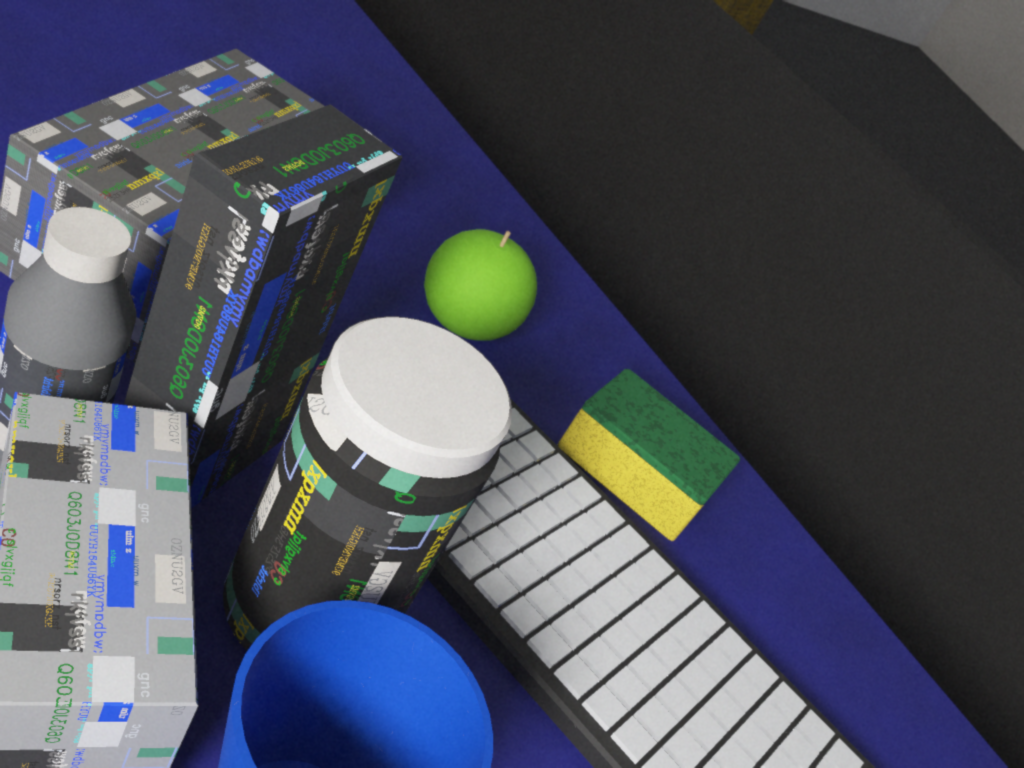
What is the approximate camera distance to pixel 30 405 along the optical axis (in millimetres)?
412

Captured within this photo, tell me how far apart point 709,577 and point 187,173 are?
0.36m

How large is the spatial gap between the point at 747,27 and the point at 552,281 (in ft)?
8.75

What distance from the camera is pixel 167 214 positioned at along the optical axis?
51.7cm

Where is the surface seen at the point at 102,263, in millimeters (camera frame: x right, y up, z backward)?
(-156, 46, -413)

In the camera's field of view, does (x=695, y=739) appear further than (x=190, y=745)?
Yes

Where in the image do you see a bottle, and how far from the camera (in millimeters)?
[69,315], 421 millimeters

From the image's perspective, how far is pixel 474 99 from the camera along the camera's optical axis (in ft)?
4.05

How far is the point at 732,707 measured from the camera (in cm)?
53.5

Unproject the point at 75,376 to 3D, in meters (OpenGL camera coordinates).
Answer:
(-0.176, 0.003, -0.437)

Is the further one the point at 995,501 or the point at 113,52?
the point at 995,501

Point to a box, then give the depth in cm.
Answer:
(257, 283), 40.5 cm

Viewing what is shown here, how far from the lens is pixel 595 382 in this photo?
2.332 feet

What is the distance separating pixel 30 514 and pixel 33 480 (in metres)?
0.01

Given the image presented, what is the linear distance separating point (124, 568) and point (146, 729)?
56 millimetres

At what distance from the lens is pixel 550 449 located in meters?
0.62

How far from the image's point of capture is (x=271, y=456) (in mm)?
548

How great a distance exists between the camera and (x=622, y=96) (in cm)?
107.2

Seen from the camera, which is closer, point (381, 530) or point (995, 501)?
point (381, 530)
